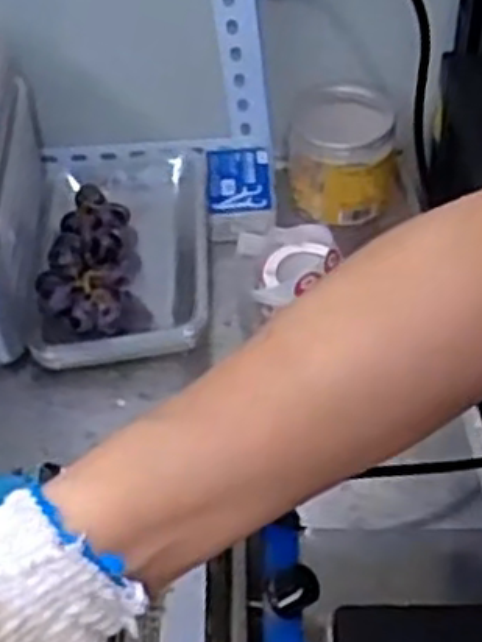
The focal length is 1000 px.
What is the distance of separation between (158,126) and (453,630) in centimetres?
52.0

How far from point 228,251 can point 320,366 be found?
495 millimetres

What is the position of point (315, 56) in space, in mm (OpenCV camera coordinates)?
(60, -213, 792)

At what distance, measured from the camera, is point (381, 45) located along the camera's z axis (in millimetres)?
790

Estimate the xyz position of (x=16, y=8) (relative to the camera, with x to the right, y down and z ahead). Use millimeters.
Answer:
(-177, -247, 789)

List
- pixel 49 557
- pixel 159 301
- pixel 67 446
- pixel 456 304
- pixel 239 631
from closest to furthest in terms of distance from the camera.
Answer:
pixel 49 557 → pixel 456 304 → pixel 239 631 → pixel 67 446 → pixel 159 301

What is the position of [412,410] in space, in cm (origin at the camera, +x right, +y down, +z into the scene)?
(6.2, 3.2, 35.7)

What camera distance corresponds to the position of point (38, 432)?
0.711 m

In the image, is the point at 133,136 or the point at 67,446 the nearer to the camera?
the point at 67,446

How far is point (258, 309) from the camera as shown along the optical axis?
77.9 centimetres

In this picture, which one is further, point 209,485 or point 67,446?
point 67,446

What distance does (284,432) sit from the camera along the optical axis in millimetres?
343

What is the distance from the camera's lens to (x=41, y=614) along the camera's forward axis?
12.38 inches

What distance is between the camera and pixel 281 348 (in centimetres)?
34.7

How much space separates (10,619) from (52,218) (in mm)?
559

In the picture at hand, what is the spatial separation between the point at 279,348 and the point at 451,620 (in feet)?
0.686

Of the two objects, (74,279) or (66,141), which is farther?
(66,141)

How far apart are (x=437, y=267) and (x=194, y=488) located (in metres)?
0.114

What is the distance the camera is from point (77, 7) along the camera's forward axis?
0.786 metres

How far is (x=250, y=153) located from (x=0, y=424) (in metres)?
0.308

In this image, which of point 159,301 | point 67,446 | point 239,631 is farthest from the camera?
point 159,301

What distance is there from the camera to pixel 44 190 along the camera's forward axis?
840 millimetres

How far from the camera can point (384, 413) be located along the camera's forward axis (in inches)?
13.90
